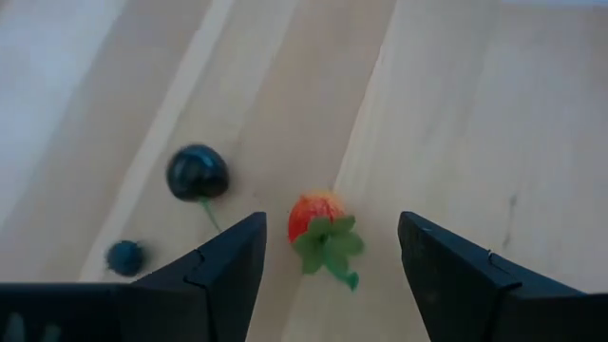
what is distance of the stem at (x=210, y=214) to the camera
Use cm. Round it. Return JSON.

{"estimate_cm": 13}

Does the gap between the lens and the spot at pixel (x=107, y=169) exceed 20 cm? Return JSON.

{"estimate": false}

How far is the smaller dark berry at (x=124, y=256) from me, looking through this camera (cm)? Round it. Return JSON.

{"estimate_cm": 12}

Can you tell how far the spot at pixel (x=180, y=242) is from the camera (cm)? Round it. Return JSON.

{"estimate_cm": 13}

Report the depth value at the spot at pixel (x=361, y=178). Use cm. Round it. Return JSON.

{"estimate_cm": 13}

